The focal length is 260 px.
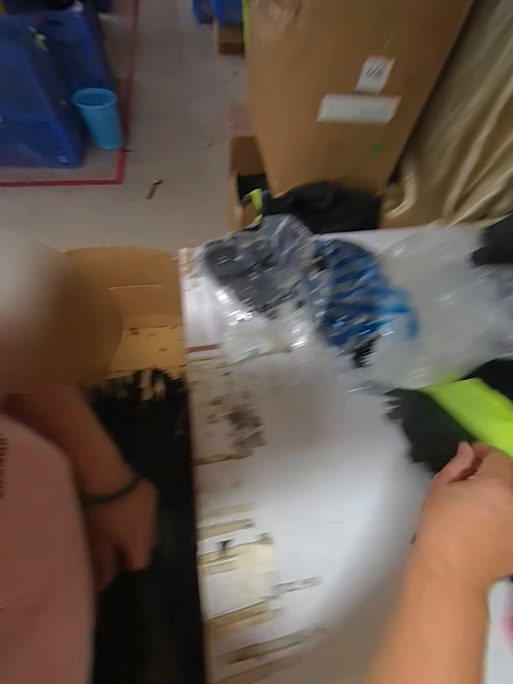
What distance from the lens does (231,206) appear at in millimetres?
1460

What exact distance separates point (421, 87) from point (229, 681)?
119.5cm

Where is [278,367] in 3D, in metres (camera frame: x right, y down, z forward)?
(0.040, 0.046, 0.466)

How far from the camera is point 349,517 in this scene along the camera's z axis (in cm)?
36.9

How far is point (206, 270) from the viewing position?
0.547m

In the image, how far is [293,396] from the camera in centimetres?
44.5

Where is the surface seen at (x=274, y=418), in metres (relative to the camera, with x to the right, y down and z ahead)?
(0.030, 0.127, 0.427)

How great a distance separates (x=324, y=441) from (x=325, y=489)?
0.226 feet

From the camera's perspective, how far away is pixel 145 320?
1242 mm

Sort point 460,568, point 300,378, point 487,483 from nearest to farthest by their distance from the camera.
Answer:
point 460,568 → point 487,483 → point 300,378

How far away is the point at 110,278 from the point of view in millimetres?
1021

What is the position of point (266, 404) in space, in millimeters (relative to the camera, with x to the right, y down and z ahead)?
(16, 106, 436)

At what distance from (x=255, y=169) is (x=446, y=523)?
4.503ft

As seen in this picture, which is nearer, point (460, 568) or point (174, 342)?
point (460, 568)

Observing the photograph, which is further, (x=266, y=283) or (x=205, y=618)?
(x=266, y=283)

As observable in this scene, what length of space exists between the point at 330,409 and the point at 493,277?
0.459 metres

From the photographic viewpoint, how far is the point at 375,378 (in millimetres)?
461

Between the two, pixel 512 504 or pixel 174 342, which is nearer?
pixel 512 504

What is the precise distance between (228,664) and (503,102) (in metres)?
1.088

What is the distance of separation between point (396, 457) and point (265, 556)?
0.243m

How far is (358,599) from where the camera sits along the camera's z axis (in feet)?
1.068

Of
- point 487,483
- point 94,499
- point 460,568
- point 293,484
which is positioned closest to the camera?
point 460,568

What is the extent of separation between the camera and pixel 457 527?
0.221 meters
